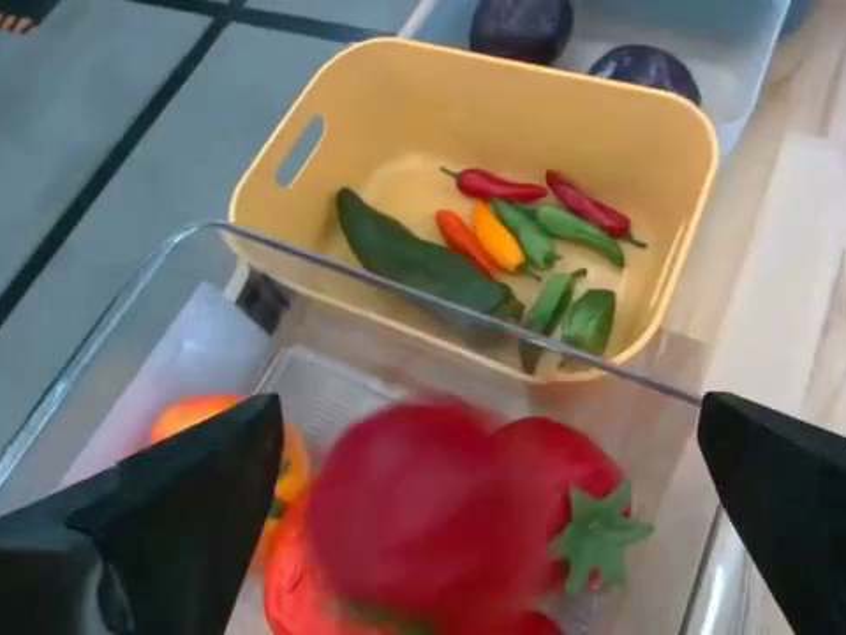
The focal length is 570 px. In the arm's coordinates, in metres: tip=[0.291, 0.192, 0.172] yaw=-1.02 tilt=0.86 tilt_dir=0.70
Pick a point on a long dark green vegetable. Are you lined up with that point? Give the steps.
Long dark green vegetable: pixel (400, 256)
Going straight down, the gripper lands at: (530, 546)
Offset right in the picture ≈ -0.055 m
Offset up in the picture ≈ 0.141 m
Picture right, in the arm's axes = (cos(yaw), sin(yaw)) = (cos(-1.02), sin(-1.02)) = (0.523, -0.852)
Picture up, in the arm's axes = (-sin(yaw), cos(yaw)) = (0.852, 0.523)
Move = offset right × picture right + offset up × picture up = -0.055 × (0.523, -0.852) + 0.141 × (0.852, 0.523) = (0.091, 0.121) m
Target = tip + move = (0.291, 0.192) + (0.091, 0.121) = (0.382, 0.313) m
Distance to move = √(0.091² + 0.121²) = 0.151 m
Lined up (within 0.02 m)? 0.151 ≥ 0.02, so no
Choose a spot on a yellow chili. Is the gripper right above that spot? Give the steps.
Yellow chili: pixel (497, 240)
Going straight down, the gripper lands at: (530, 546)
Offset right in the picture ≈ -0.005 m
Offset up in the picture ≈ 0.158 m
Picture right, in the arm's axes = (cos(yaw), sin(yaw)) = (cos(-1.02), sin(-1.02)) = (0.523, -0.852)
Picture up, in the arm's axes = (-sin(yaw), cos(yaw)) = (0.852, 0.523)
Move = offset right × picture right + offset up × picture up = -0.005 × (0.523, -0.852) + 0.158 × (0.852, 0.523) = (0.132, 0.087) m
Target = tip + move = (0.291, 0.192) + (0.132, 0.087) = (0.423, 0.279) m
Distance to move = √(0.132² + 0.087²) = 0.158 m
Lined up (within 0.02 m)? 0.158 ≥ 0.02, so no
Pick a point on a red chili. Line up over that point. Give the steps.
Red chili: pixel (482, 186)
Going straight down, the gripper lands at: (530, 546)
Offset right in the picture ≈ -0.012 m
Offset up in the picture ≈ 0.197 m
Picture right, in the arm's axes = (cos(yaw), sin(yaw)) = (cos(-1.02), sin(-1.02)) = (0.523, -0.852)
Picture up, in the arm's axes = (-sin(yaw), cos(yaw)) = (0.852, 0.523)
Move = offset right × picture right + offset up × picture up = -0.012 × (0.523, -0.852) + 0.197 × (0.852, 0.523) = (0.162, 0.113) m
Target = tip + move = (0.291, 0.192) + (0.162, 0.113) = (0.453, 0.305) m
Distance to move = √(0.162² + 0.113²) = 0.198 m
Already lined up (within 0.02 m)? 0.198 ≥ 0.02, so no
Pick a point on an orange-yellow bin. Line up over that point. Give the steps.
Orange-yellow bin: pixel (423, 106)
Going straight down, the gripper lands at: (530, 546)
Offset right in the picture ≈ -0.040 m
Offset up in the picture ≈ 0.231 m
Picture right, in the arm's axes = (cos(yaw), sin(yaw)) = (cos(-1.02), sin(-1.02)) = (0.523, -0.852)
Picture up, in the arm's axes = (-sin(yaw), cos(yaw)) = (0.852, 0.523)
Move = offset right × picture right + offset up × picture up = -0.040 × (0.523, -0.852) + 0.231 × (0.852, 0.523) = (0.176, 0.155) m
Target = tip + move = (0.291, 0.192) + (0.176, 0.155) = (0.467, 0.347) m
Distance to move = √(0.176² + 0.155²) = 0.235 m
Already lined up (within 0.02 m)? 0.235 ≥ 0.02, so no
